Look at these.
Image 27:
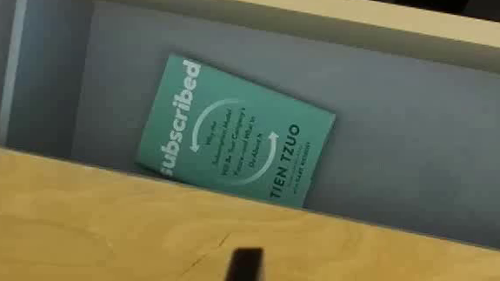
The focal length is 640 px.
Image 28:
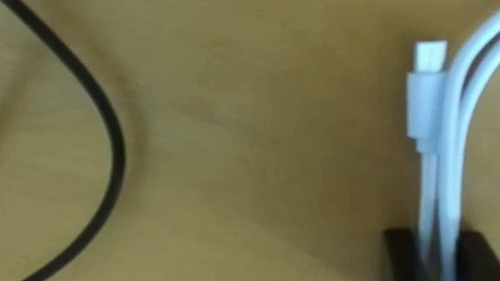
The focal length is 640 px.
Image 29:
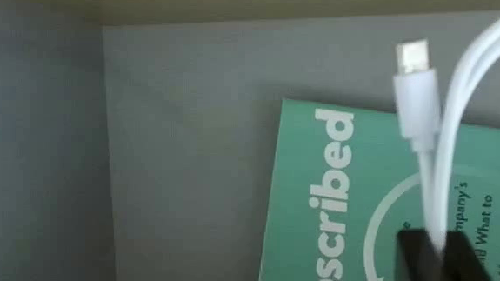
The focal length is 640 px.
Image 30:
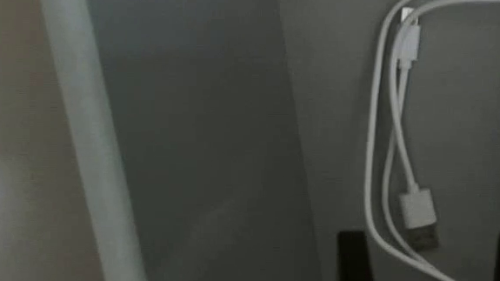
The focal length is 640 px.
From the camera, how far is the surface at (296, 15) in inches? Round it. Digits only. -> 11
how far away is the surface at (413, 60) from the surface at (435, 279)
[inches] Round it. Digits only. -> 4
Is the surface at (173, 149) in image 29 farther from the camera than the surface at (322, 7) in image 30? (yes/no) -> Yes.
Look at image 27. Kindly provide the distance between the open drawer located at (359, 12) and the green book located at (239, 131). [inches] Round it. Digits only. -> 10
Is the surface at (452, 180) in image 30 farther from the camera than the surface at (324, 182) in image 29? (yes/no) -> No.
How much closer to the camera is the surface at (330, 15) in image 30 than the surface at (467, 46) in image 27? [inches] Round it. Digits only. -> 15
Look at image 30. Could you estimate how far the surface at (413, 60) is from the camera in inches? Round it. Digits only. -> 11
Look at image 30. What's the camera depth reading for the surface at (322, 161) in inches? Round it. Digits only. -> 11
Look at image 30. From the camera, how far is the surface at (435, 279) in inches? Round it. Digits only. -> 11
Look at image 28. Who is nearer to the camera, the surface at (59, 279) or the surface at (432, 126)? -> surface at (432, 126)
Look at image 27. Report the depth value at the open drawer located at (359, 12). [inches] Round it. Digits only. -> 27
